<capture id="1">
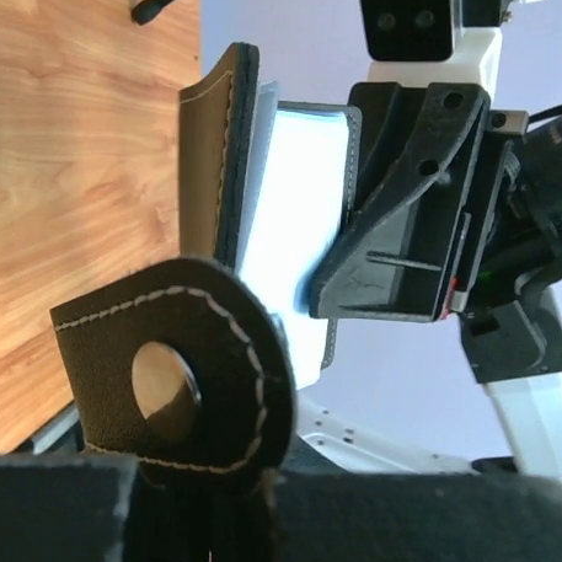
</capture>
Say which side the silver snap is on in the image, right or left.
Left
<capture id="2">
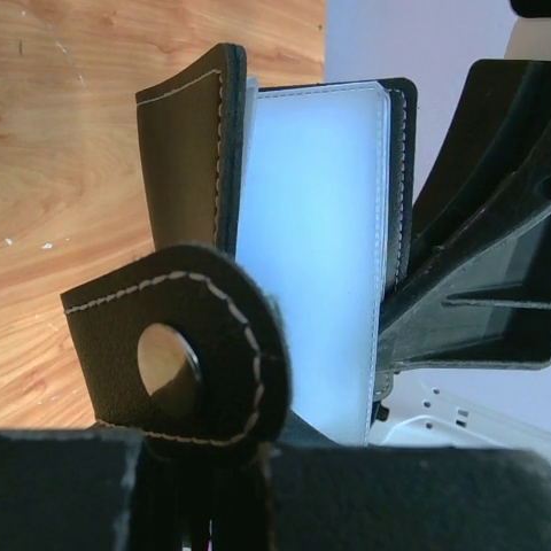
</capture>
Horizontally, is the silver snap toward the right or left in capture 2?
Left
